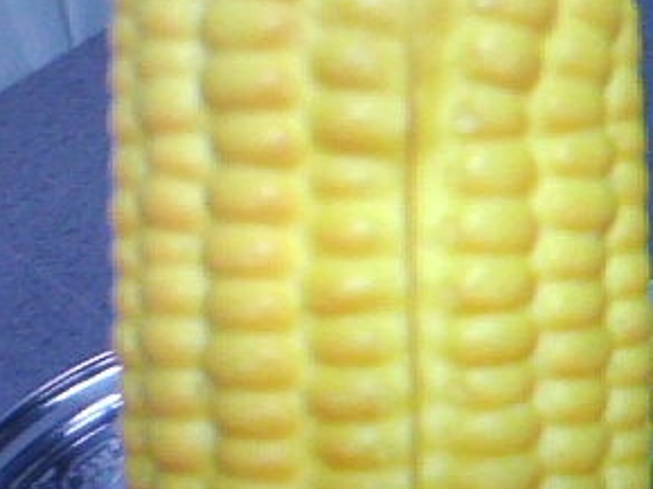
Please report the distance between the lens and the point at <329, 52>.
7.9 cm

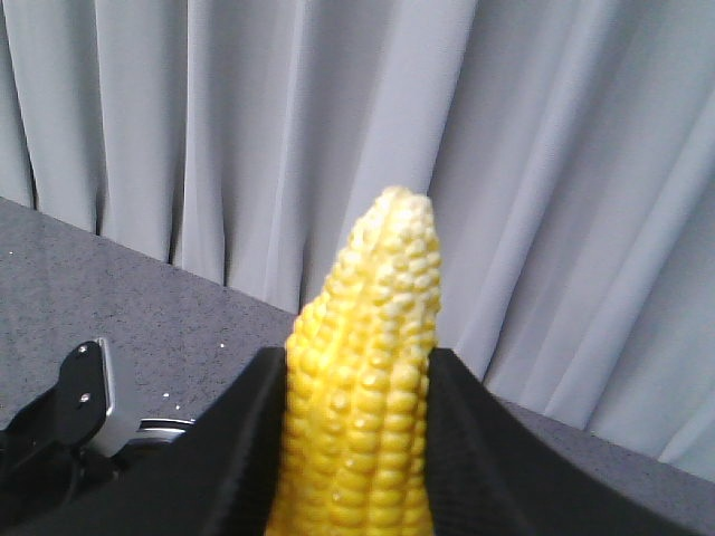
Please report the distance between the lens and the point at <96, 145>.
80.9 cm

